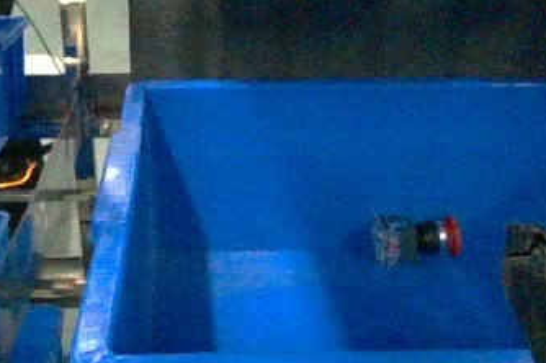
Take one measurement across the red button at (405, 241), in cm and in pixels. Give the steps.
True size ≈ 7.7 cm
Endpoints: (371, 241), (461, 241)
Apparent size = 461 - 371 = 90 px
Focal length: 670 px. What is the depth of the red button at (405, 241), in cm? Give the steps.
Depth = focal length * true size / apparent size = 670 * 7.7 / 90 = 57.3 cm
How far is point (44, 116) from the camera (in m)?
1.070
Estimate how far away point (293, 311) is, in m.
0.539
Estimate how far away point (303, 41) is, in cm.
56.9
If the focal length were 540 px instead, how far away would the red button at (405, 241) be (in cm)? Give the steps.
Depth = focal length * true size / apparent size = 540 * 7.7 / 90 = 46.2 cm
